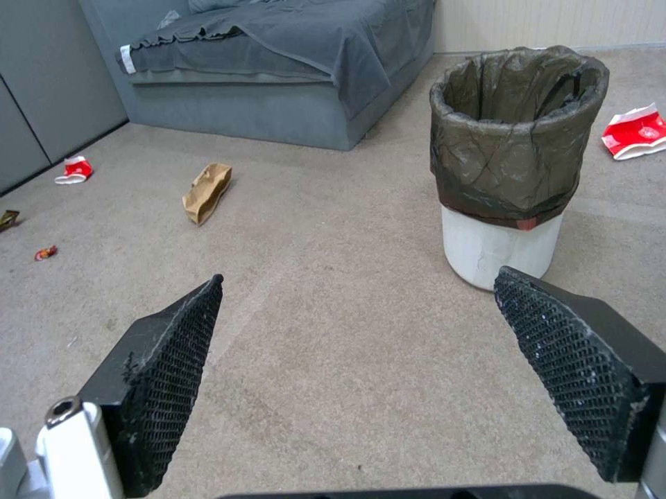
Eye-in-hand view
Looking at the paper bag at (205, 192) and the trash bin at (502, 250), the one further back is the paper bag.
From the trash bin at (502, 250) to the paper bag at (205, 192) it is 33.6in.
